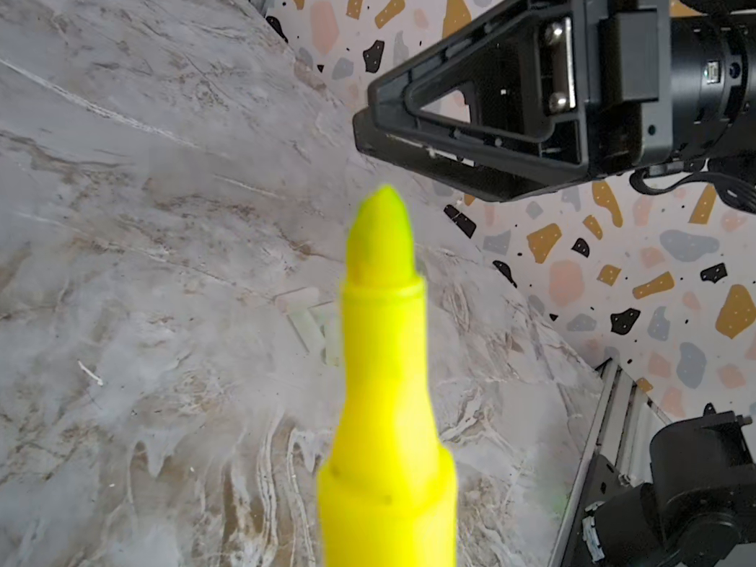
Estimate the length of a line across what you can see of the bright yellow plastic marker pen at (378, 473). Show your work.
Actual size ≈ 1.5 cm
Edge pixels: (319, 473), (454, 473)
Apparent size = 454 − 319 = 135 px
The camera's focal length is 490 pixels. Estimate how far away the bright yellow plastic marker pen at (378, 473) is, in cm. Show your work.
Depth = focal length × actual size ÷ apparent size = 490 × 1.5 ÷ 135 = 5.4 cm
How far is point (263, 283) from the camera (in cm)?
39.5
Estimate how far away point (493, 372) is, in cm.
51.1
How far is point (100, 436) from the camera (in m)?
0.26
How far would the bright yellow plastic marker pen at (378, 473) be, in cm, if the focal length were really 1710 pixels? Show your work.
Depth = focal length × actual size ÷ apparent size = 1710 × 1.5 ÷ 135 = 19.0 cm
